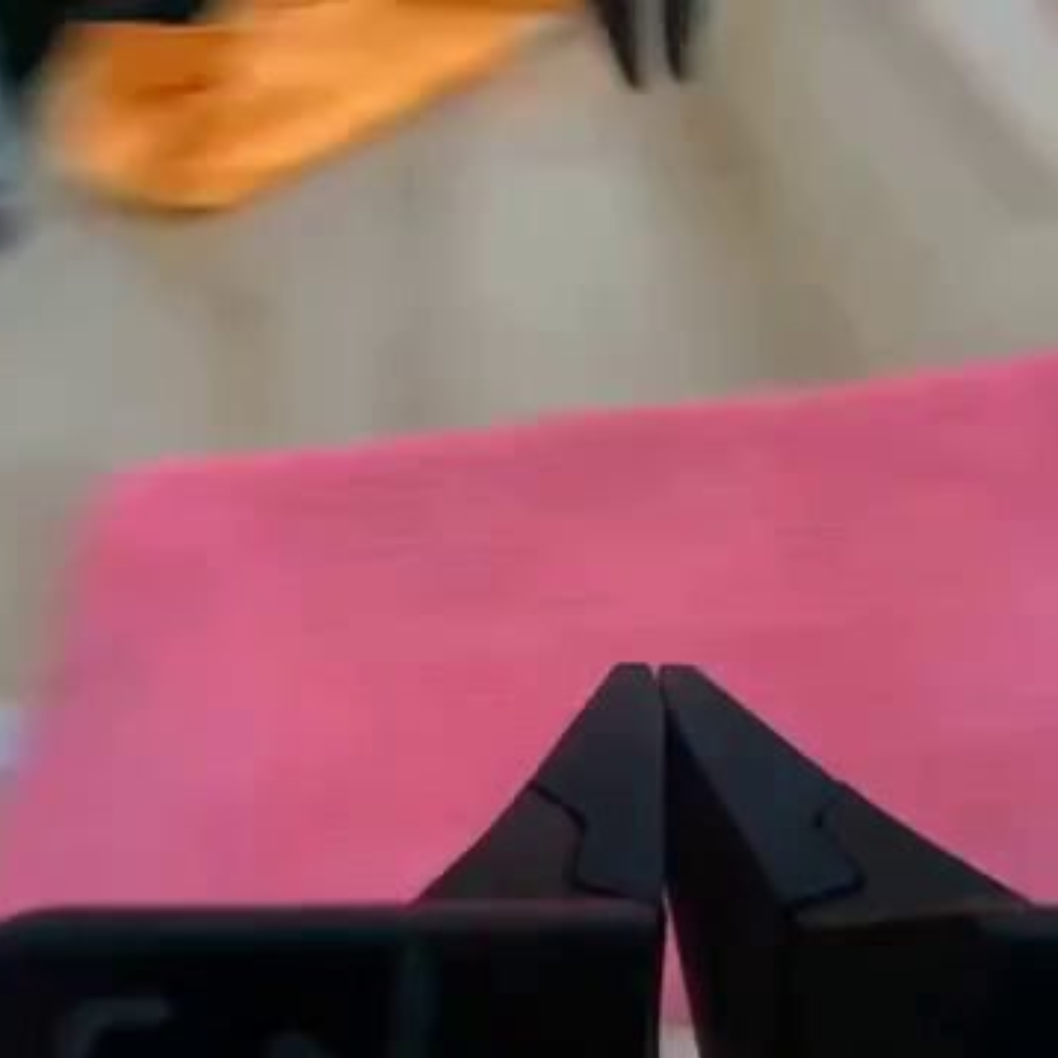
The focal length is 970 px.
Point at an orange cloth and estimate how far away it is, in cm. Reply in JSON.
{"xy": [214, 104], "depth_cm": 40.6}
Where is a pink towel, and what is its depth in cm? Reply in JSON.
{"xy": [917, 551], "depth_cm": 23.2}
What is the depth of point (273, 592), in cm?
26.5
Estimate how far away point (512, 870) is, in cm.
6.2
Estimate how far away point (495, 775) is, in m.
0.218
